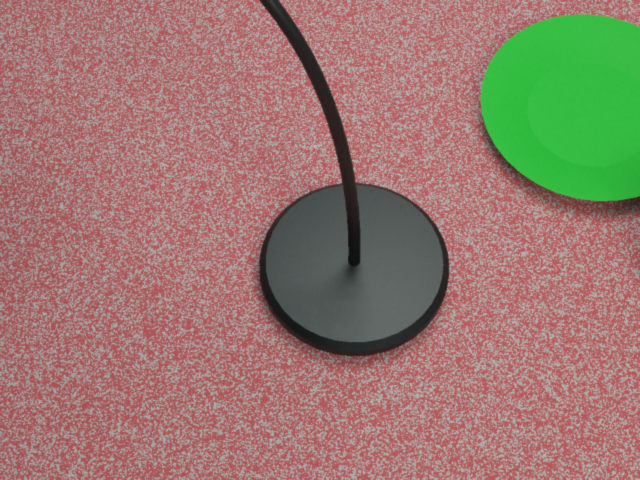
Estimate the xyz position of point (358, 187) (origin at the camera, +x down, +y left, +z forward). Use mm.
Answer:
(-39, -29, 1022)

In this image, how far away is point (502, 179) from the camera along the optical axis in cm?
104.7

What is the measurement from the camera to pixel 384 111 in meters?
1.08

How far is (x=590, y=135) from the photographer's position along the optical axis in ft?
3.48

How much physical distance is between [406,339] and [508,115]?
208 mm

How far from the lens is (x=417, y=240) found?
1.00 meters

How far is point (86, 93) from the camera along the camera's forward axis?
1083mm

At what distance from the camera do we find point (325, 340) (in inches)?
37.95

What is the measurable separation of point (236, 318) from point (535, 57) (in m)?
0.32

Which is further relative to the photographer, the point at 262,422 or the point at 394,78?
the point at 394,78

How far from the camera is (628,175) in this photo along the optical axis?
1.04m

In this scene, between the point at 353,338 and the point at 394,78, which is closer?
the point at 353,338

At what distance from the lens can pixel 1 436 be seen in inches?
37.26

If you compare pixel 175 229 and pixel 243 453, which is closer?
pixel 243 453

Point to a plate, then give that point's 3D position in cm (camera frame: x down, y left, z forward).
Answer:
(569, 105), at (-10.5, -19.5, 107.5)

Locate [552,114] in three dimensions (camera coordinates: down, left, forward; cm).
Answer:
(-9.8, -18.1, 107.0)

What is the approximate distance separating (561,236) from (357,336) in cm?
17.9

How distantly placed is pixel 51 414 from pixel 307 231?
224 mm
